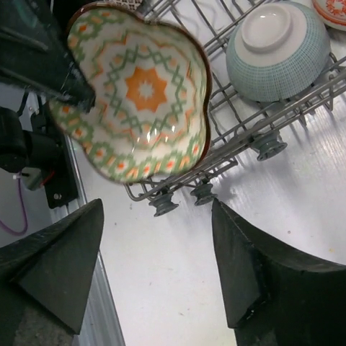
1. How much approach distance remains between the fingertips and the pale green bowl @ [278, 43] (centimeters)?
I'd say 19.3 centimeters.
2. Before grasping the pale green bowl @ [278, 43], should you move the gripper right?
Yes.
